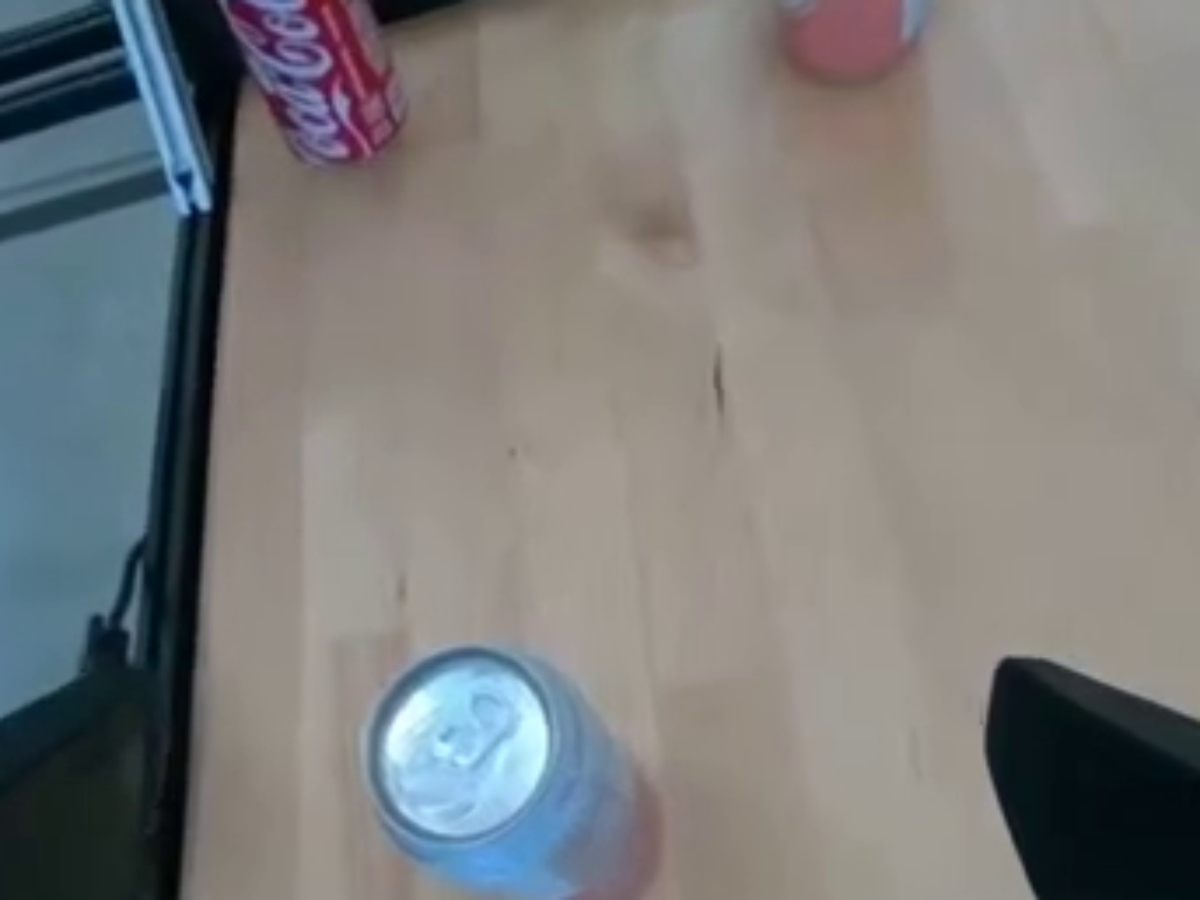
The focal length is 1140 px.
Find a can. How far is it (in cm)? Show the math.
Position in the image: (295, 5)
Edges: (252, 77), (378, 25)
Size in pixels = √((378 − 252)² + (77 − 25)²) = 136 px
Actual size ≈ 6.7 cm
Distance = focal length × actual size ÷ size in pixels = 1140 × 6.7 ÷ 136 = 56.2 cm
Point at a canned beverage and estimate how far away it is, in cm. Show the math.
Position in the image: (516, 800)
Edges: (434, 869), (592, 711)
Size in pixels = √((592 − 434)² + (869 − 711)²) = 223 px
Actual size ≈ 5.8 cm
Distance = focal length × actual size ÷ size in pixels = 1140 × 5.8 ÷ 223 = 29.7 cm
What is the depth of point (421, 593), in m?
0.463
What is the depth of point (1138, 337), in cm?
42.1
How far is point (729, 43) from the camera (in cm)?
55.4
